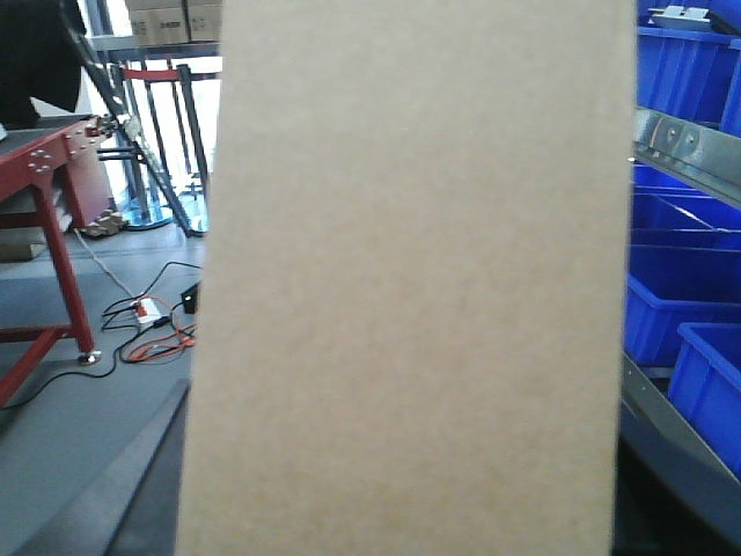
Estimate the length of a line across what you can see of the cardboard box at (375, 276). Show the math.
True span ≈ 5.2 cm
Opposite edges: (204, 267), (623, 289)
Span in pixels = √((623 − 204)² + (289 − 267)²) = 420 px
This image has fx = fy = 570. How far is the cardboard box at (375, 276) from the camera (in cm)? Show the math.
Depth = focal length × true span ÷ span in pixels = 570 × 5.2 ÷ 420 = 7.1 cm
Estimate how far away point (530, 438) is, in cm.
7.1
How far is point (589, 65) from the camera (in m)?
0.07
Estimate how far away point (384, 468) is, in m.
0.07
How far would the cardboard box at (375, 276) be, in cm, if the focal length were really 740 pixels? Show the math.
Depth = focal length × true span ÷ span in pixels = 740 × 5.2 ÷ 420 = 9.2 cm
